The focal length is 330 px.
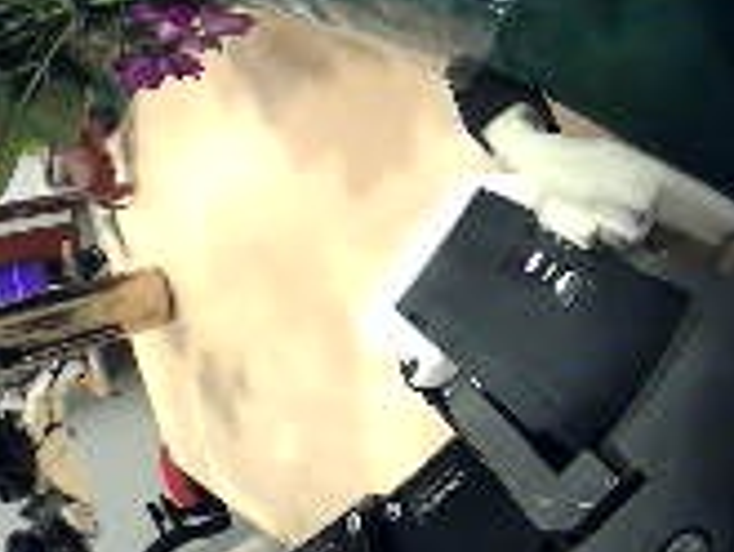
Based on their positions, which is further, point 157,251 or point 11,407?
point 157,251

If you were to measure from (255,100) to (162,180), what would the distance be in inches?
11.63

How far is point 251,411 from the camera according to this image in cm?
44.2

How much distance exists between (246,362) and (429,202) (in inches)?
12.64

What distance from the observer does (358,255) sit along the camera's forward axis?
0.921 feet

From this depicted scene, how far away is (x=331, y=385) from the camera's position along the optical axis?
32.8 cm

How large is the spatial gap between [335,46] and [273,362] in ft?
1.09

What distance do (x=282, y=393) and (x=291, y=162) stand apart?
0.26 meters

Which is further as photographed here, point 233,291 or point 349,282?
point 233,291

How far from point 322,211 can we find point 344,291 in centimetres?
7.2

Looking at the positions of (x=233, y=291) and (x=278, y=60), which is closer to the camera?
(x=278, y=60)

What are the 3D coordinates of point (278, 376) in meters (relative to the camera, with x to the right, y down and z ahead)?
(-0.100, 0.119, 0.382)

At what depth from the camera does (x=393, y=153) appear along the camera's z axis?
0.24m

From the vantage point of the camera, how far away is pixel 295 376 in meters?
0.36

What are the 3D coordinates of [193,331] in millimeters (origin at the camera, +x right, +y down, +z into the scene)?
(-288, 97, 521)

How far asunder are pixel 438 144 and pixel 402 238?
2.75 inches

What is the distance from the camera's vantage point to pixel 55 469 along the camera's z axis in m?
0.25

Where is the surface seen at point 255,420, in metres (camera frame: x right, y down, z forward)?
(-0.147, 0.206, 0.439)

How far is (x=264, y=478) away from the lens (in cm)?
45.9

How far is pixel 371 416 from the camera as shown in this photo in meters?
0.31

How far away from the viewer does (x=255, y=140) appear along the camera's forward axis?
1.082 ft
